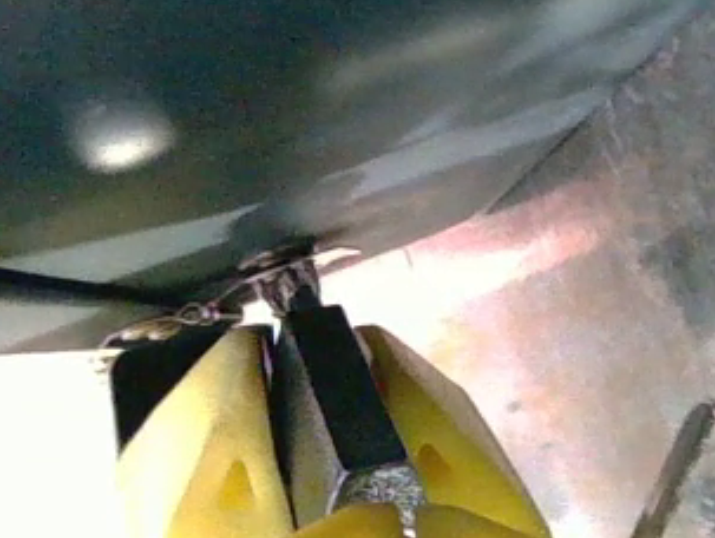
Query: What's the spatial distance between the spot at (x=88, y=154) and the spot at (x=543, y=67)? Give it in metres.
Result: 0.036m
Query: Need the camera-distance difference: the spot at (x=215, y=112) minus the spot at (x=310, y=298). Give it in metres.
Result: -0.062m
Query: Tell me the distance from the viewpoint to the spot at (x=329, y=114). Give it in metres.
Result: 0.067m
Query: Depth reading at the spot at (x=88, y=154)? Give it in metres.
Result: 0.063m
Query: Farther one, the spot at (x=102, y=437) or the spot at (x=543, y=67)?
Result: the spot at (x=102, y=437)
